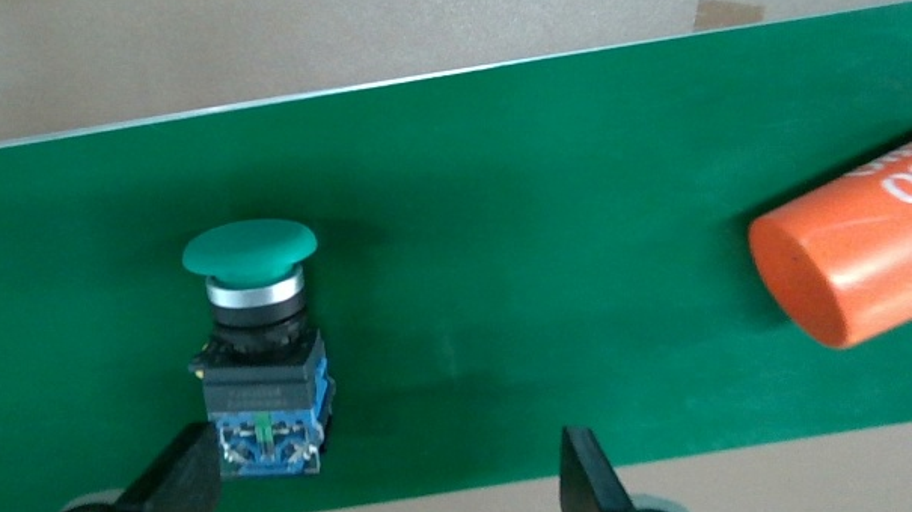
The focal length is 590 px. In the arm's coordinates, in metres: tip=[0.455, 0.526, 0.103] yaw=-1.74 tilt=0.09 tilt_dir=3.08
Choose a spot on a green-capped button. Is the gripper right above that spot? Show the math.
Green-capped button: pixel (250, 253)
Spot straight below the gripper: (400, 376)
Gap right in the image ≈ -0.044 m
Gap up in the image ≈ 0.049 m
Image right, in the arm's axes = (cos(yaw), sin(yaw)) = (cos(-1.74), sin(-1.74)) = (-0.168, -0.986)
Image up, in the arm's axes = (-sin(yaw), cos(yaw)) = (0.986, -0.168)
Move = gap right × image right + gap up × image up = -0.044 × (-0.168, -0.986) + 0.049 × (0.986, -0.168) = (0.056, 0.035) m
Target = tip + move = (0.455, 0.526) + (0.056, 0.035) = (0.511, 0.561) m
Distance to move = √(0.056² + 0.035²) = 0.066 m
Lined up (within 0.02 m)? 0.066 ≥ 0.02, so no
